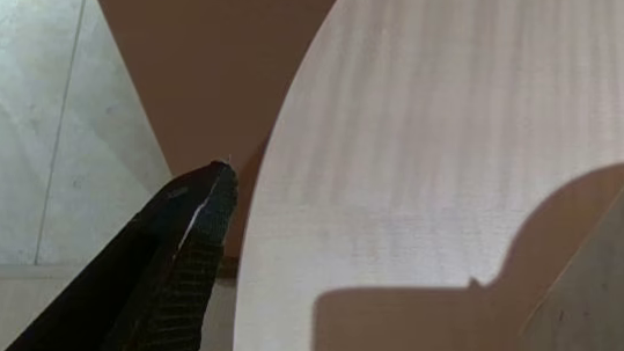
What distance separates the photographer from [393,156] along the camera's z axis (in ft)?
0.883

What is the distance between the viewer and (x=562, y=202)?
26.0 cm

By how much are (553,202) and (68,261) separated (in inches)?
38.09

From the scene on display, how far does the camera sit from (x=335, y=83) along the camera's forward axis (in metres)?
0.284

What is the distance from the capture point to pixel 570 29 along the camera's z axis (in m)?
0.296

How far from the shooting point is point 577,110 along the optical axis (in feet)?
0.910

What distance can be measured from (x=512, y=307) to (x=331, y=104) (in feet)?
0.324

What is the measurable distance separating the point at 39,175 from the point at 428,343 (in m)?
1.044

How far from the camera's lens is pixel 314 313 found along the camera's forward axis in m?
0.242

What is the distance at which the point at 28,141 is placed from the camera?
121.6cm

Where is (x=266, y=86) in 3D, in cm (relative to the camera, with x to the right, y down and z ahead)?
(-3.5, -7.7, 67.7)

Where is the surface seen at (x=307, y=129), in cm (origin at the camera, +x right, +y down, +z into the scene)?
(0.0, -1.6, 27.5)

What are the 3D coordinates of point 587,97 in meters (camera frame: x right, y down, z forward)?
(0.107, -0.031, 0.280)

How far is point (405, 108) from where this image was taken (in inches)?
10.98

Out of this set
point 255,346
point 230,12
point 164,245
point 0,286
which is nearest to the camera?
point 164,245

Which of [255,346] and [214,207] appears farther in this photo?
[255,346]

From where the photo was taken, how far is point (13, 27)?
131.0cm

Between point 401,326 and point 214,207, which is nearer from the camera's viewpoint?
point 214,207

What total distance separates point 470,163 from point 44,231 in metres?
0.982

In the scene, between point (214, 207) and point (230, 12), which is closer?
point (214, 207)

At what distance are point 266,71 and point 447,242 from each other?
43.0 centimetres

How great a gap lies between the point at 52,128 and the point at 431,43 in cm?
102.4

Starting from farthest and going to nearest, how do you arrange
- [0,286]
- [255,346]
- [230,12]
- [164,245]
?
[0,286] > [230,12] > [255,346] > [164,245]
